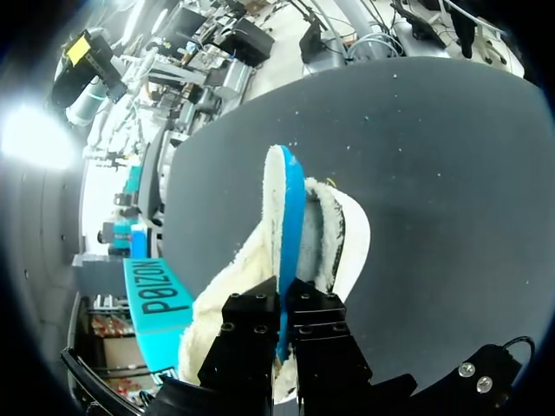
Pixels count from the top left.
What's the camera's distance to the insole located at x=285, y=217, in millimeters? The depth of the insole located at x=285, y=217 is 93 mm.
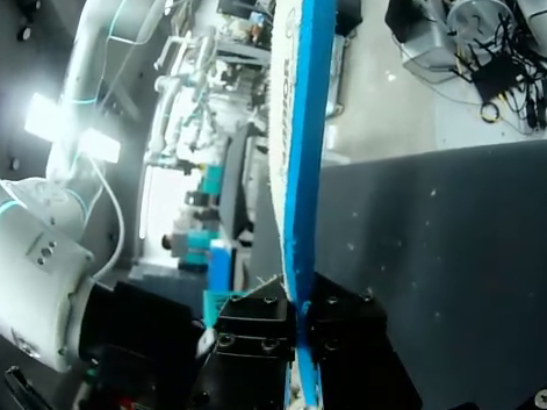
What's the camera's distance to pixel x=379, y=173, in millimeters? The depth of pixel x=379, y=173 is 270 mm.
